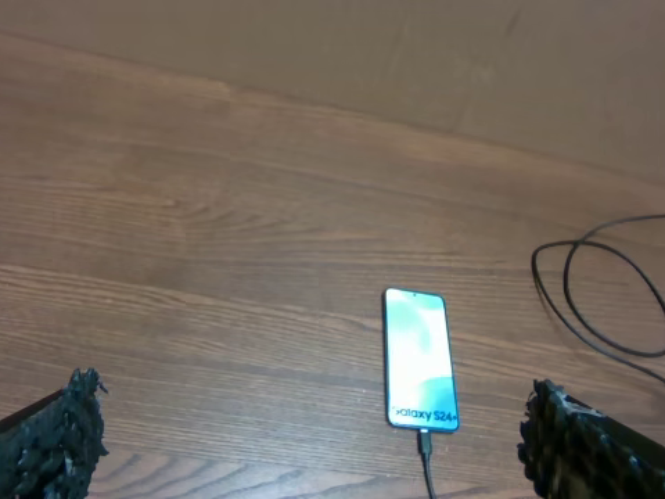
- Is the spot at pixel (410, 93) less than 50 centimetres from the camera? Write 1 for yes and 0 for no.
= 0
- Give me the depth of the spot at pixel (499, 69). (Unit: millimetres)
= 675
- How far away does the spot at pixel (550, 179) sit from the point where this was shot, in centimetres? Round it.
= 76
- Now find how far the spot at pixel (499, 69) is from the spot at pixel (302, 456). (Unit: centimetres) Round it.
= 60
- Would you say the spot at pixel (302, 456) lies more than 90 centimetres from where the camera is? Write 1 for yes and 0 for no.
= 0
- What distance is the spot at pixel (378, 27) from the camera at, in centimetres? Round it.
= 63
